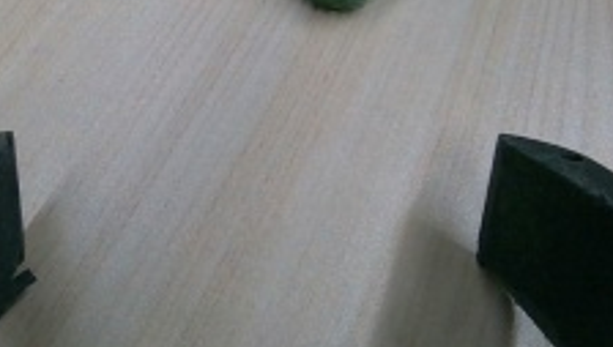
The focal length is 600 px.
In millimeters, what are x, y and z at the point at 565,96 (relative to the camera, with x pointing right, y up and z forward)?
(51, 16, 130)

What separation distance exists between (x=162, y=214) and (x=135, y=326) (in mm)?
20

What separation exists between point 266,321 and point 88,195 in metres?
0.039

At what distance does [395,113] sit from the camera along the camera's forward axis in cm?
12.2

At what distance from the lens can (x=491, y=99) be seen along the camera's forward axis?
12.7cm

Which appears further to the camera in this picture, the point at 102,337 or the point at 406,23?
the point at 406,23

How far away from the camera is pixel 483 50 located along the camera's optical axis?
13.2 cm

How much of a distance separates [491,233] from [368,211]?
0.020 meters

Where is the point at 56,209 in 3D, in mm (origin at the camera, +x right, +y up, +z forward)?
(-45, -7, 102)

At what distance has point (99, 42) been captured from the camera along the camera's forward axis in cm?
11.7

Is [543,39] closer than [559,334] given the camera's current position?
No

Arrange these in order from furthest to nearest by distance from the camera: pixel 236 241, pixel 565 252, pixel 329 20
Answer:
pixel 329 20
pixel 236 241
pixel 565 252

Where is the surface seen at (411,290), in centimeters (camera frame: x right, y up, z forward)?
(1.7, -2.0, 10.7)

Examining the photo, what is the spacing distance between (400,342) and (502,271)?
2.0 centimetres

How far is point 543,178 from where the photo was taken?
0.272 ft

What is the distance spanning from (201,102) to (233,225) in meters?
0.026

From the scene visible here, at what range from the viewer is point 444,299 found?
0.108 meters

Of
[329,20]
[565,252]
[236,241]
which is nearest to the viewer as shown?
[565,252]

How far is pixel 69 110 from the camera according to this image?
110 millimetres

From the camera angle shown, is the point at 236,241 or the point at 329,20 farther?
the point at 329,20

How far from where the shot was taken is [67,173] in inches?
4.13

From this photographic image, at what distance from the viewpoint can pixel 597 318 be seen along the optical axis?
78 mm

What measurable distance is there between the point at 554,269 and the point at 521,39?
0.220 feet
